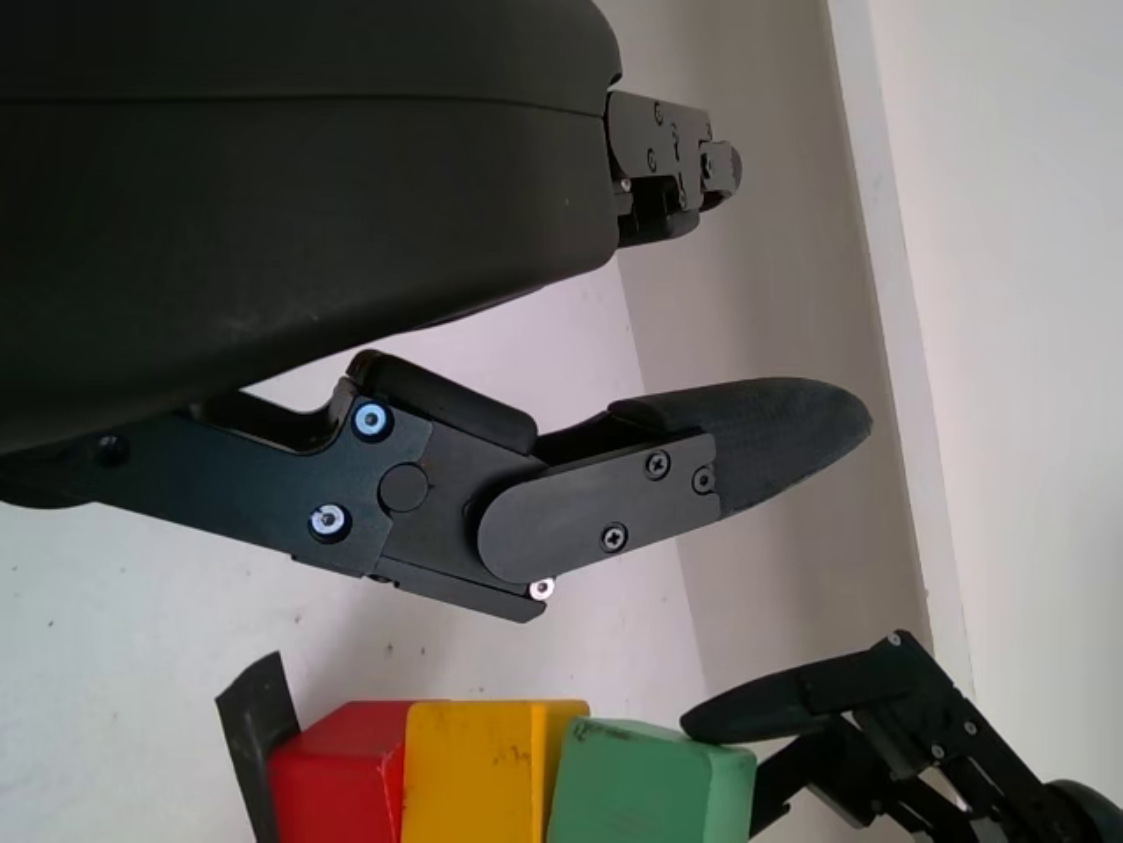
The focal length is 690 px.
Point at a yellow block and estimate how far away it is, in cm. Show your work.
Location: (481, 759)
Opposite edges: (406, 771), (555, 771)
Size in the image = 555 - 406 = 149 px
Physical size ≈ 5.1 cm
Depth = focal length · physical size / size in the image = 690 · 5.1 / 149 = 23.6 cm
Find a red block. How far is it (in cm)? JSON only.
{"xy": [337, 773], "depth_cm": 22.4}
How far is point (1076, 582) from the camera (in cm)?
61.5
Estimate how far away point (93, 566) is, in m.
0.190
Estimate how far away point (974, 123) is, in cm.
56.1
